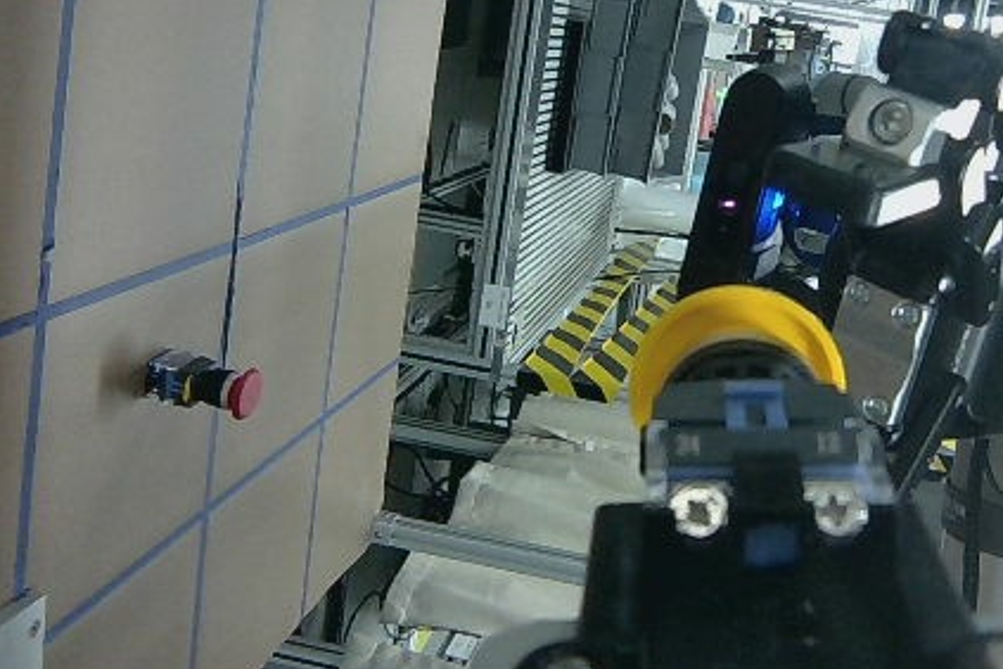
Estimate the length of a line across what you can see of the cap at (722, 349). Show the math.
Real size ≈ 3.5 cm
Edges: (631, 369), (826, 328)
Apparent size = √((826 − 631)² + (369 − 328)²) = 199 px
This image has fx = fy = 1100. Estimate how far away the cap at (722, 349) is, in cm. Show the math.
Distance = focal length × real size ÷ apparent size = 1100 × 3.5 ÷ 199 = 19.3 cm
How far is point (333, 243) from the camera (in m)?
1.138
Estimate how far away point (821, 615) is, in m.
0.122
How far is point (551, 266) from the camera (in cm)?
224.8
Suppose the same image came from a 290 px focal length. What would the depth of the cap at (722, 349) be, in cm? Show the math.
Distance = focal length × real size ÷ apparent size = 290 × 3.5 ÷ 199 = 5.1 cm
